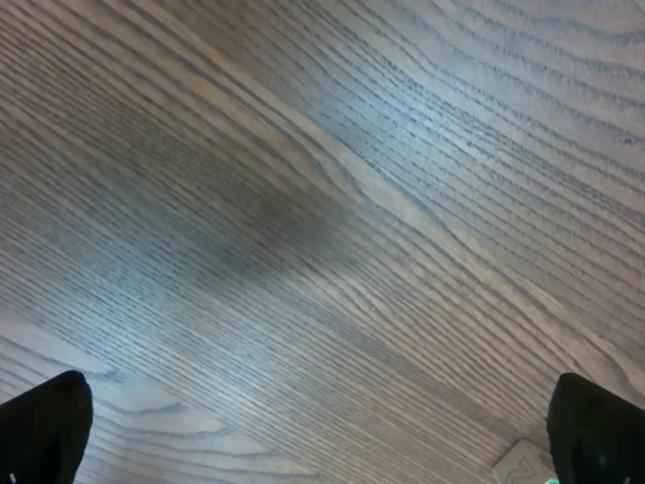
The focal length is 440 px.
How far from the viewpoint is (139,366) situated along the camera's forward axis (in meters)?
0.226

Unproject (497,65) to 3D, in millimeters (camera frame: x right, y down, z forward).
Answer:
(78, -79, 194)

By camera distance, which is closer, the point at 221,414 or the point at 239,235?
the point at 239,235

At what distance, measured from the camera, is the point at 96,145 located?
190 mm

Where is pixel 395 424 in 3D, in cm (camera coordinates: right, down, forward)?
(4.2, 10.6, 25.3)

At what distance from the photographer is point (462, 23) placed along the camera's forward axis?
188 mm

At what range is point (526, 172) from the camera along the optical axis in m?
0.211

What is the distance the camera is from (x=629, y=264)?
0.763ft

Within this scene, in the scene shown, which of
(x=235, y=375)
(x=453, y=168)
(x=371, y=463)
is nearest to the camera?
(x=453, y=168)

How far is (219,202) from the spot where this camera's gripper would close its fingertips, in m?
0.128

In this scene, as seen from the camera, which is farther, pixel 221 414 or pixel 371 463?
pixel 371 463

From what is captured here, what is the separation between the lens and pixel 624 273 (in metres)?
0.234

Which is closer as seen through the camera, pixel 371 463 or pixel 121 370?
pixel 121 370

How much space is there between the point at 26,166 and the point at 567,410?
0.218 meters

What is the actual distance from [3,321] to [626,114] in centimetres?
31.9

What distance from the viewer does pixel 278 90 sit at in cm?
19.0

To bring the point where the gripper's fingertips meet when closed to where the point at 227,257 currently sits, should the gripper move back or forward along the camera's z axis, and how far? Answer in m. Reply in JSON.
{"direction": "forward", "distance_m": 0.116}

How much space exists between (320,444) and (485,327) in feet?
0.380

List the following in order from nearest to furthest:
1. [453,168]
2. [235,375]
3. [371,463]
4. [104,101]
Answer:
[104,101] < [453,168] < [235,375] < [371,463]

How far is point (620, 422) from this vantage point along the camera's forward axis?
7.1 cm

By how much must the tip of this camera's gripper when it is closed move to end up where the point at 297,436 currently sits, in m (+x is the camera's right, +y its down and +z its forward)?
(-0.012, 0.078, 0.155)

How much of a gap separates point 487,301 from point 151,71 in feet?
0.645

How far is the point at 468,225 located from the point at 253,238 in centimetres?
10.6

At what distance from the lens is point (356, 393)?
244mm

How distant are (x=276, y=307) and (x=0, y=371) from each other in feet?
0.483

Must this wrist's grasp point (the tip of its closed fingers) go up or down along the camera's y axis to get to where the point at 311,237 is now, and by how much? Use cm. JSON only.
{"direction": "up", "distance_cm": 3.6}

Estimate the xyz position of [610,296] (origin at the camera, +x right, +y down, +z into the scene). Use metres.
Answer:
(0.156, 0.030, 0.238)
